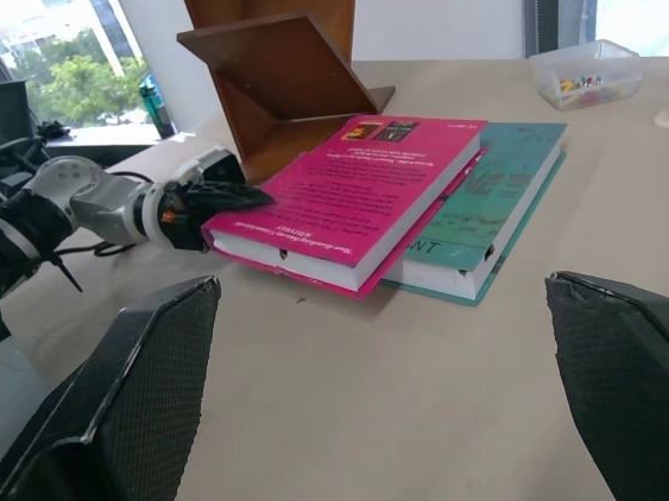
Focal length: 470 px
Operator: If I'm looking through this camera, how far away is pixel (204, 272) (inches)? Tell me briefly.
Robot: Pixel (204, 272) lies at roughly 17.9 inches from the camera.
Operator: How far away does pixel (56, 321) sit from the point where this was shot (inches)? Tell me briefly.
Robot: The z-distance from the camera to pixel (56, 321) is 17.8 inches.
Operator: how about pixel (531, 211), is it farther than 10 inches from the camera
Robot: Yes.
Operator: Okay, pixel (447, 493) versus pixel (487, 279): which one's closer to the camera? Use a full sentence.
Robot: The nearer to the camera, of pixel (447, 493) and pixel (487, 279), is pixel (447, 493).
Operator: How far from the camera would you say pixel (384, 278) is (inches)? Use a full sentence.
Robot: The distance between the camera and pixel (384, 278) comes out to 14.9 inches.
Operator: How far from the camera would you say pixel (194, 259) is (inches)? Use a full sentence.
Robot: From the viewpoint of this photo, pixel (194, 259) is 18.9 inches away.
Operator: Distance between pixel (447, 493) and pixel (194, 259) please
Give it in inches. Use a full sentence.
Robot: In the real scene, pixel (447, 493) and pixel (194, 259) are separated by 13.3 inches, point to point.
